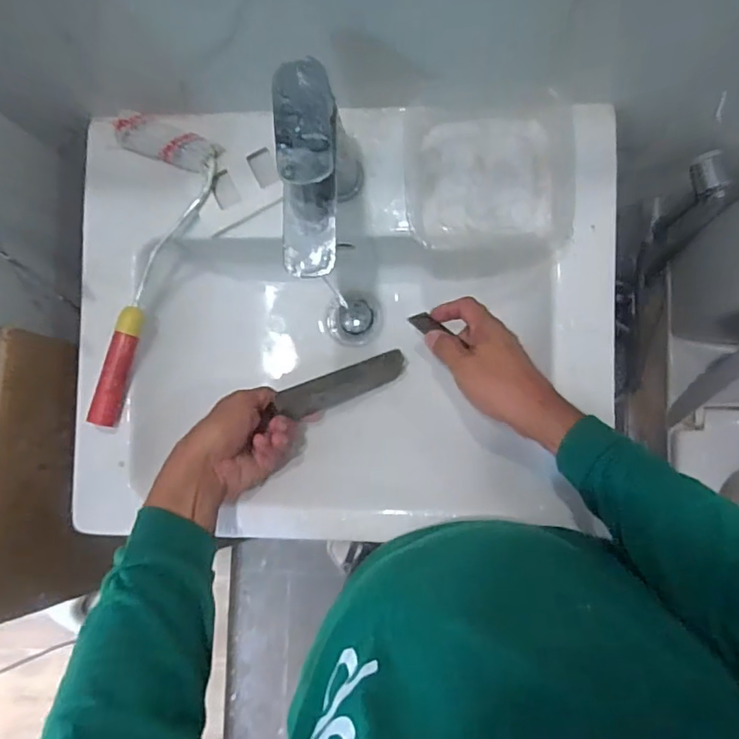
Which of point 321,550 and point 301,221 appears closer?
point 301,221

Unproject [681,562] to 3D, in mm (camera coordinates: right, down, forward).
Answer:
(210, 130, 352)

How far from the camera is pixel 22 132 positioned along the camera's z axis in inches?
24.80

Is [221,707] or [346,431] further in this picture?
[221,707]

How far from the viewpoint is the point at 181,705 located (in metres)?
0.376

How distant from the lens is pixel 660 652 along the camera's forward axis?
0.298 metres

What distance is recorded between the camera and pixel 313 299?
67.6 centimetres

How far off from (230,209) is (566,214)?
33.4cm

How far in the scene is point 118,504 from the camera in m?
0.570

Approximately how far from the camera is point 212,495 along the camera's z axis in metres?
0.495

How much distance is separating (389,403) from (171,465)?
23.9cm

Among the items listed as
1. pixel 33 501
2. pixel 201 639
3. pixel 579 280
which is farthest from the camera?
pixel 33 501

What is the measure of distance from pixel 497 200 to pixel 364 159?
0.143m

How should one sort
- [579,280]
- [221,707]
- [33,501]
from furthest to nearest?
[221,707] → [33,501] → [579,280]

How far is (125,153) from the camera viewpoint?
0.628 meters

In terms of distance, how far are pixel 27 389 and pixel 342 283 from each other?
0.355 meters

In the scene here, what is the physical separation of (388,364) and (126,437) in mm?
279

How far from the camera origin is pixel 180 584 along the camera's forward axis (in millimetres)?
428

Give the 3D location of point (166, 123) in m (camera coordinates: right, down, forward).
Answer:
(-0.205, -0.249, 0.588)

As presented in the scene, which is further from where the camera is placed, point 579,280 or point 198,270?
point 198,270

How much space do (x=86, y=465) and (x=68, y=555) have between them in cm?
14.1

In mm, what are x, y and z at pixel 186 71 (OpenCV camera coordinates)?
(-169, -276, 538)

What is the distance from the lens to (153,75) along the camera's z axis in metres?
0.544
